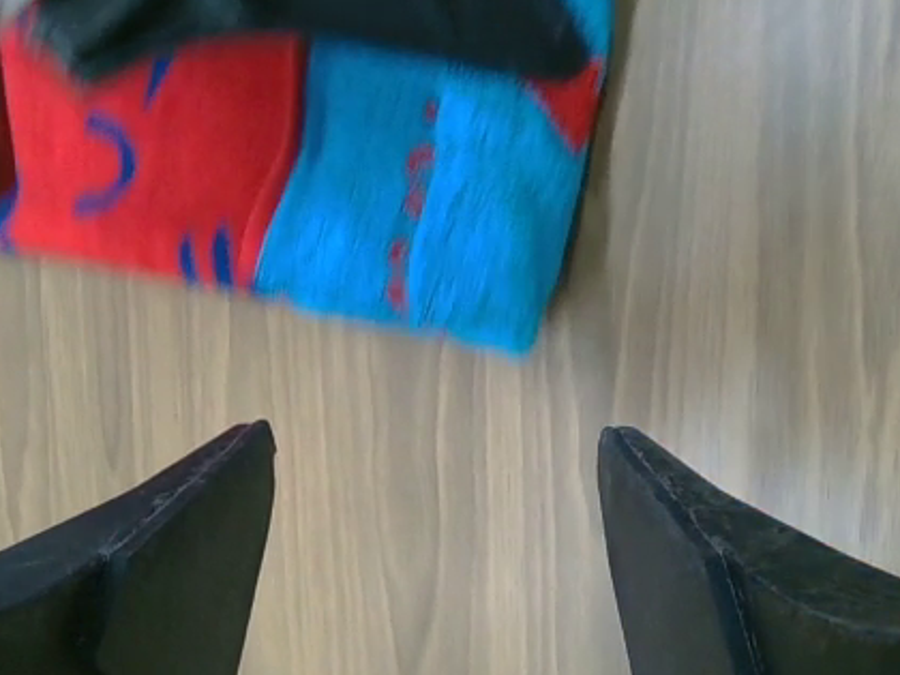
Operator: can u tell if the towel at (328, 176) is left or right of gripper
A: right
B: left
Robot: B: left
Operator: If we only count the gripper's forward direction, how far is the towel at (328, 176) from the fingertips?
A: 118 mm
B: 171 mm
Robot: A: 118 mm
